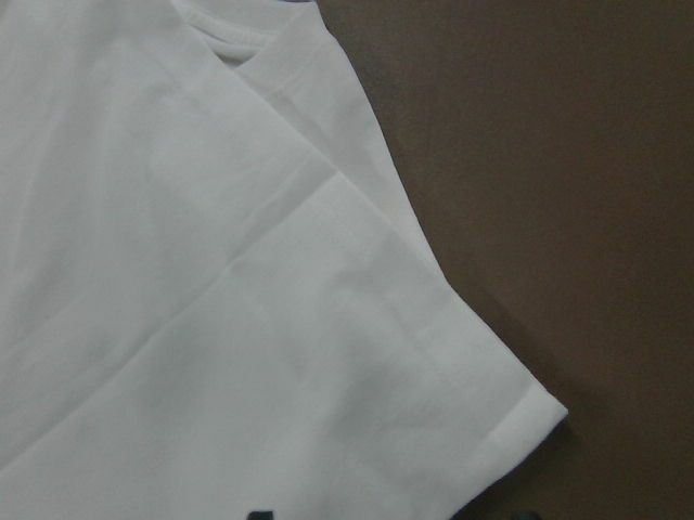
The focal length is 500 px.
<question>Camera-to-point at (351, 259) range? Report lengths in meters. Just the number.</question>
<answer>0.196</answer>
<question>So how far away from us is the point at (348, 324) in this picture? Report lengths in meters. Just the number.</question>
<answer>0.190</answer>
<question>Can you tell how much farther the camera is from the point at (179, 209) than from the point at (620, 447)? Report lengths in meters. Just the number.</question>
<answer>0.052</answer>
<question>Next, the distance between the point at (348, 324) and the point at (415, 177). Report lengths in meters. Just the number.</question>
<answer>0.067</answer>
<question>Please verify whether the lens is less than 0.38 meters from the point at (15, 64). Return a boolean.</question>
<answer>true</answer>
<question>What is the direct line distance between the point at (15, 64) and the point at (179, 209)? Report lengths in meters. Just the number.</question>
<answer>0.138</answer>
